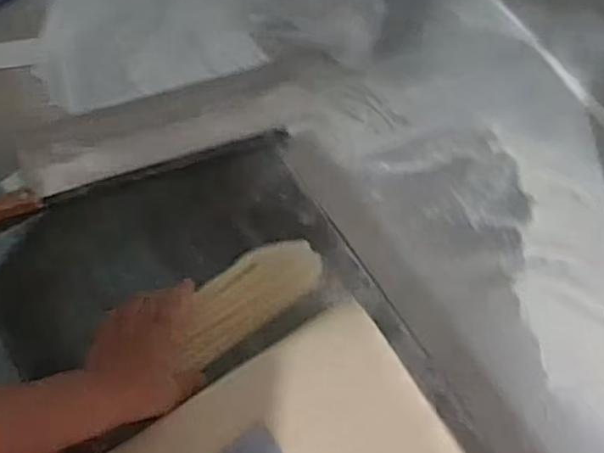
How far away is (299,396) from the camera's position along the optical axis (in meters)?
0.567

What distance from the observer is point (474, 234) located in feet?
2.593

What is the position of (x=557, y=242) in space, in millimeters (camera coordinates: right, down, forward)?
(299, 14, 811)

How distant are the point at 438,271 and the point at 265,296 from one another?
0.729 feet

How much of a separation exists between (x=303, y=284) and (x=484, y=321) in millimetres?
220

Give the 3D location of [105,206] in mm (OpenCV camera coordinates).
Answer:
(-218, -22, 673)

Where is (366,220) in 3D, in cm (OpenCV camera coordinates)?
(7.2, -1.0, 76.8)

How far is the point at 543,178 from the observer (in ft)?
2.744

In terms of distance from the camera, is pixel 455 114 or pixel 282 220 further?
pixel 455 114

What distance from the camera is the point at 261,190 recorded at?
714 millimetres

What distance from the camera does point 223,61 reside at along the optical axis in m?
0.771

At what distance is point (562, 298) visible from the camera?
0.779m

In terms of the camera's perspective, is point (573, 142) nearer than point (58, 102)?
No

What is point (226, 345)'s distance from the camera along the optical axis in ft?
2.080

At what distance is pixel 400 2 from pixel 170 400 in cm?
57.7

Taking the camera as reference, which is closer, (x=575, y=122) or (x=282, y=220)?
(x=282, y=220)

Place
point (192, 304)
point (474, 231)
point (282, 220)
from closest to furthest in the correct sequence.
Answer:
point (192, 304) → point (282, 220) → point (474, 231)

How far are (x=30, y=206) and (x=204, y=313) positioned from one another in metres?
0.221

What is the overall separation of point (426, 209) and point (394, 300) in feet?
0.391

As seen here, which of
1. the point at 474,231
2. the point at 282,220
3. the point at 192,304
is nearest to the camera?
the point at 192,304

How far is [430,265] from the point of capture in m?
0.773

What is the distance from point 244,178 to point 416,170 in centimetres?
22.4

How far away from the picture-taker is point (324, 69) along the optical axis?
2.482ft
